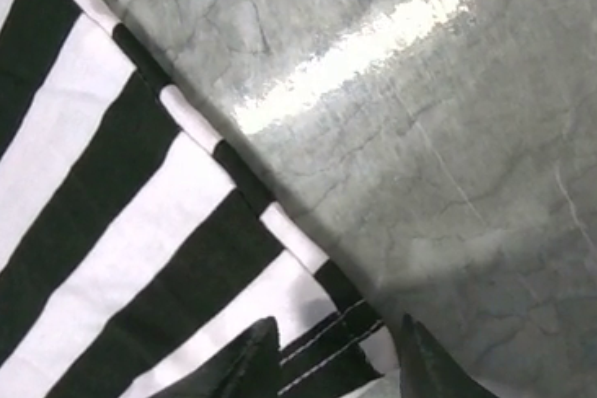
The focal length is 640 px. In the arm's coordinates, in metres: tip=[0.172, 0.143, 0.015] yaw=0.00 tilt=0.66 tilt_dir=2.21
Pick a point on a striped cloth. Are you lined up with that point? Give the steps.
Striped cloth: at (48, 237)
Spot straight below the gripper: (348, 329)
Error right in the picture ≈ -0.099 m
Error up in the picture ≈ 0.009 m
Picture right, in the arm's axes = (cos(yaw), sin(yaw)) = (cos(0.00), sin(0.00)) = (1.000, 0.000)
Picture up, in the arm's axes = (-sin(yaw), cos(yaw)) = (0.000, 1.000)
Move = error right × picture right + error up × picture up = -0.099 × (1.000, 0.000) + 0.009 × (0.000, 1.000) = (-0.099, 0.009) m
Goal = tip + move = (0.172, 0.143) + (-0.099, 0.009) = (0.073, 0.152) m
Length of the move = √((-0.099)² + 0.009²) = 0.099 m
Lined up (within 0.02 m)? 0.099 ≥ 0.02, so no
